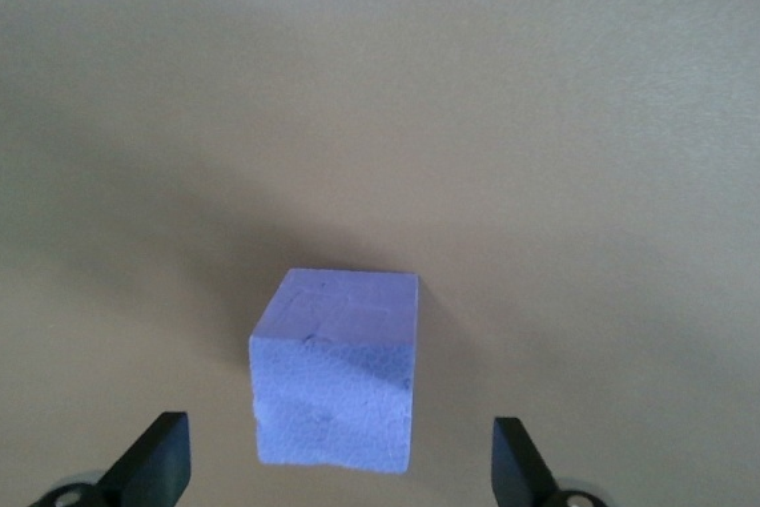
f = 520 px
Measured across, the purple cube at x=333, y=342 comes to 5.6 centimeters.
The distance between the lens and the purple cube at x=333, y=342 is 17.5 centimeters.
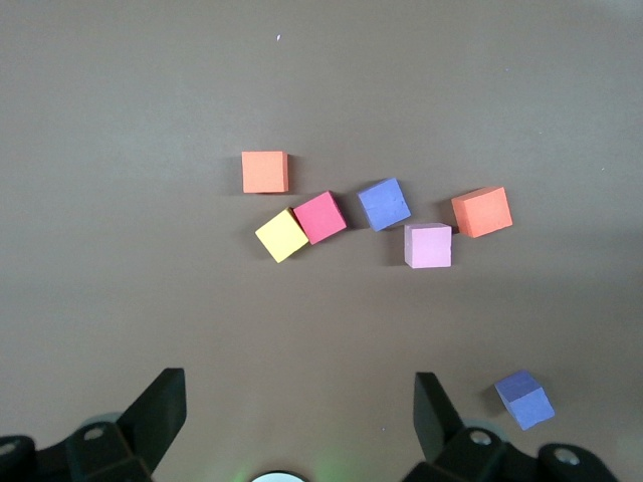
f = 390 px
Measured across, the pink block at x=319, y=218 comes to 6.2 centimeters.
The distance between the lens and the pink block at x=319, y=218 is 58.3 centimeters.
